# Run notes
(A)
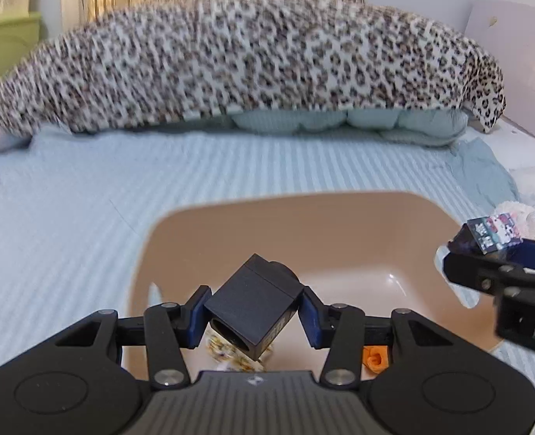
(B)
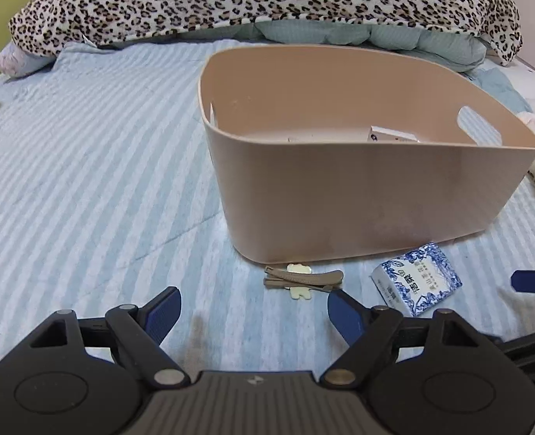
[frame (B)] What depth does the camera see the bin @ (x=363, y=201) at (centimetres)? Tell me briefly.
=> 16.5 cm, roughly.
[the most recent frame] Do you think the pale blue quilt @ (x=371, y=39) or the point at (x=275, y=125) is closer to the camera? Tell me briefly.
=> The point at (x=275, y=125) is the nearer one.
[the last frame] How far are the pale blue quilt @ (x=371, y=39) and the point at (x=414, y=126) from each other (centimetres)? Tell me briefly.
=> ~49.5 cm
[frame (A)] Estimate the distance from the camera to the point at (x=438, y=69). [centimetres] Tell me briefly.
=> Estimated at 55.0 cm.
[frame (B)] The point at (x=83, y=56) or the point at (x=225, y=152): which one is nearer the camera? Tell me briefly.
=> The closer one is the point at (x=225, y=152).
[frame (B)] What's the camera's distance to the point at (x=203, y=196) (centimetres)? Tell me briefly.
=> 25.7 cm, roughly.
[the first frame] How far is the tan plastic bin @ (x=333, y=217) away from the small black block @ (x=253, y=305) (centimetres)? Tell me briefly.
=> Around 19.7 cm, point to point.
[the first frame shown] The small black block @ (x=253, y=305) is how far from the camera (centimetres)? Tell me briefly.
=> Roughly 12.1 cm.
